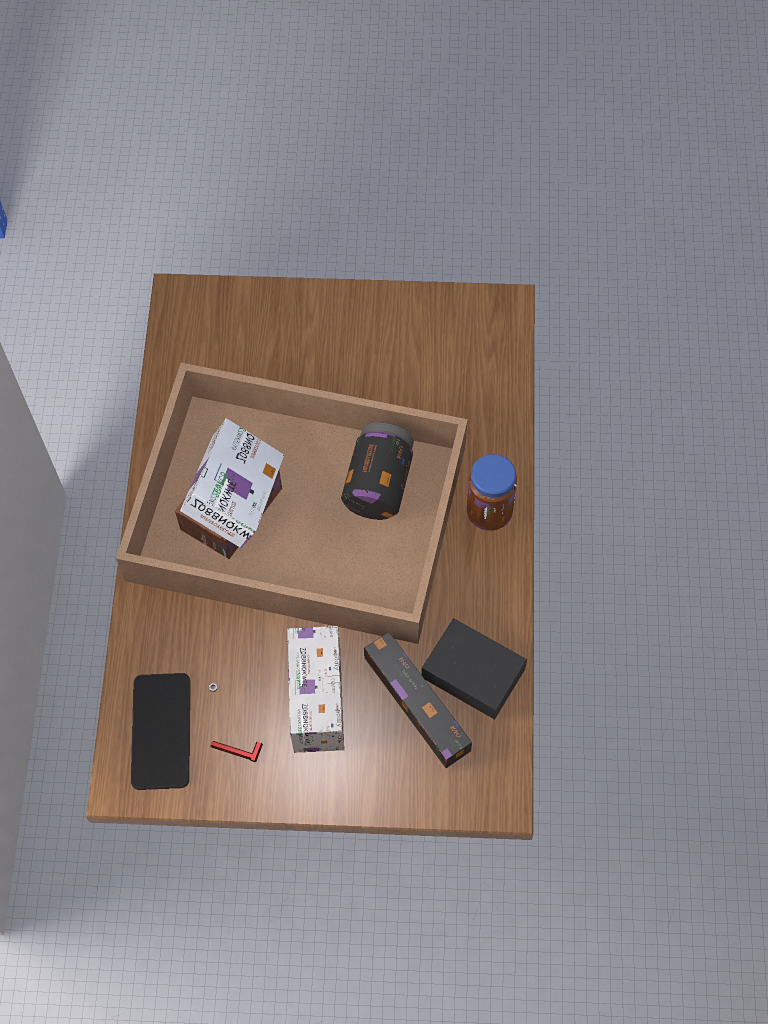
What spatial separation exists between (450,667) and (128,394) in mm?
1338

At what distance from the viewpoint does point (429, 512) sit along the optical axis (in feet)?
7.090

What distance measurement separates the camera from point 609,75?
3.480 metres

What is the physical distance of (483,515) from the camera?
2.107 metres

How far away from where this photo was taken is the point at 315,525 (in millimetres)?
2154

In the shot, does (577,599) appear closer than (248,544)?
No

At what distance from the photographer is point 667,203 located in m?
3.333

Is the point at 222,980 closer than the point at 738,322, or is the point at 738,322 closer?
the point at 222,980

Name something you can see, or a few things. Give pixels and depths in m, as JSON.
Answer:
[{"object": "hex key", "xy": [238, 751], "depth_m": 2.015}]

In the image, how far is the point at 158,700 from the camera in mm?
2045

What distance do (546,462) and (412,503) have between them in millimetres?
952

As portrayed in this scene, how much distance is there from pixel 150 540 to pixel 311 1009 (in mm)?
948

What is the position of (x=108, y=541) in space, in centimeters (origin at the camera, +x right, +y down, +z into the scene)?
(-52.0, 5.6, 301.3)

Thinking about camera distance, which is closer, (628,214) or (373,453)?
(373,453)

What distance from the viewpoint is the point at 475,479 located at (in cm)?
205.7

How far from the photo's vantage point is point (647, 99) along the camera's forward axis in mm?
3451

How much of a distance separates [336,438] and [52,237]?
1.348 metres

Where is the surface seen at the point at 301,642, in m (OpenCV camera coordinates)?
(-0.103, 0.163, 2.000)
